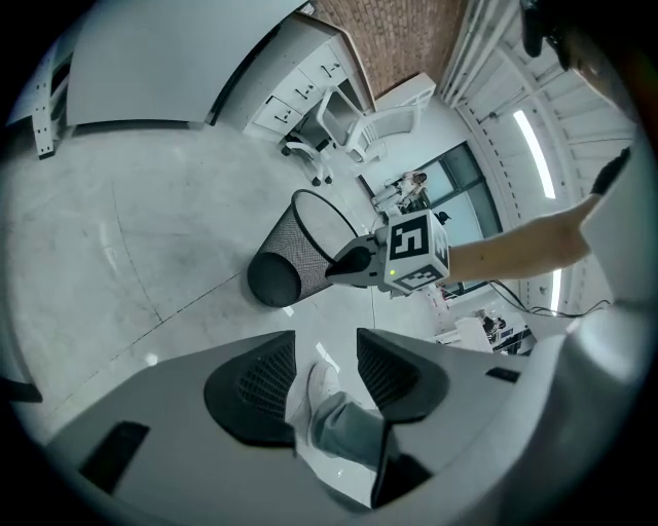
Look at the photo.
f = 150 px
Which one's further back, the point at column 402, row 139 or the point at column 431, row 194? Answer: The point at column 431, row 194.
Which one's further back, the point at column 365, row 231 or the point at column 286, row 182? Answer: The point at column 365, row 231.
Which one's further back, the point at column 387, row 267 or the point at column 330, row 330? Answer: The point at column 330, row 330.
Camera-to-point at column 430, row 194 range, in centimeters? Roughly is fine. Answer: 305 centimeters.
